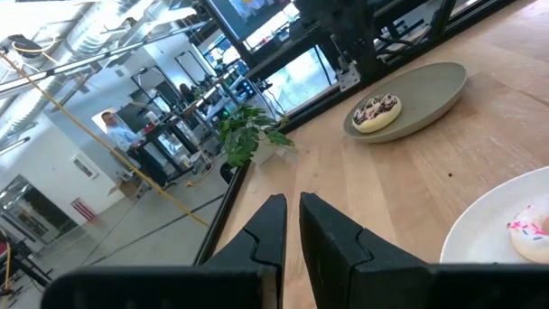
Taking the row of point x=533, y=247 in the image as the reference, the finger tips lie above it.
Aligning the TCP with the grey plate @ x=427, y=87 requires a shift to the right.
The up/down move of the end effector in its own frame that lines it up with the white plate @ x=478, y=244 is 0.091 meters down.
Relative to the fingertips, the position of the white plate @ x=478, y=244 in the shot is lower.
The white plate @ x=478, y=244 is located 0.204 meters from the end effector's fingertips.
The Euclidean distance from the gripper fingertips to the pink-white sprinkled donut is 0.202 meters.
